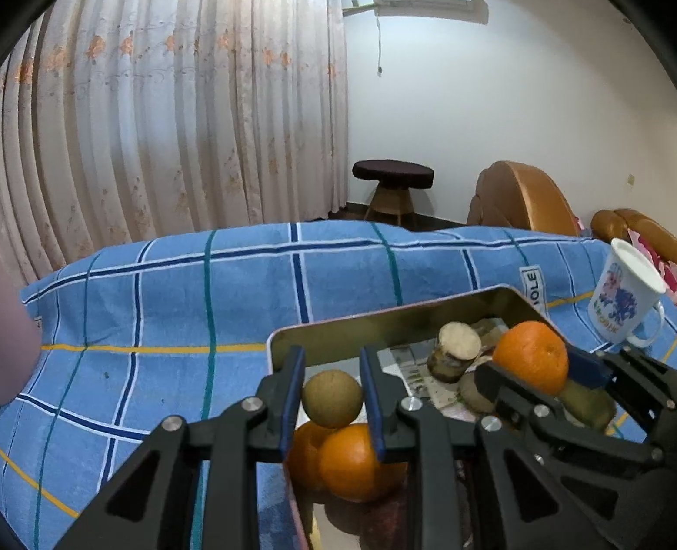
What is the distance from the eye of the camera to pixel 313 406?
0.10 metres

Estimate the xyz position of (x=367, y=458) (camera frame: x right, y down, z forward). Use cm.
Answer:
(1.1, 6.8, 8.1)

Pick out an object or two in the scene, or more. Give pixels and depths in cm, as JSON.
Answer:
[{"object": "blue checked cloth", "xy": [174, 303], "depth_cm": 19.7}]

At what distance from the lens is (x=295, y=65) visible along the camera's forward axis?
1324 millimetres

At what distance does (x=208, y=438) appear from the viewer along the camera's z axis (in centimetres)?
6.3

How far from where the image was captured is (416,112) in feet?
6.27

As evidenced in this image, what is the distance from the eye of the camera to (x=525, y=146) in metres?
1.68

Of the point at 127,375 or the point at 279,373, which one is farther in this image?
the point at 127,375

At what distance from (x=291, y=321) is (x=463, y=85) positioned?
7.937ft

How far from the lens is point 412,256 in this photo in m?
0.22

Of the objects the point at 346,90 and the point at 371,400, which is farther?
the point at 346,90

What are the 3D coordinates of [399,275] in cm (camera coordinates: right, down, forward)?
(5.0, 0.1, 21.5)

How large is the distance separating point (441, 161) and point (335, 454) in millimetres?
2430

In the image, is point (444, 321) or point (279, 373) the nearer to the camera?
point (279, 373)

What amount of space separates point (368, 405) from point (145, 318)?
212mm

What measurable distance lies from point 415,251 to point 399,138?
2262mm

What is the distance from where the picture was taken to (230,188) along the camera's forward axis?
1.12 metres

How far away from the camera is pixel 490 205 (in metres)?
1.43
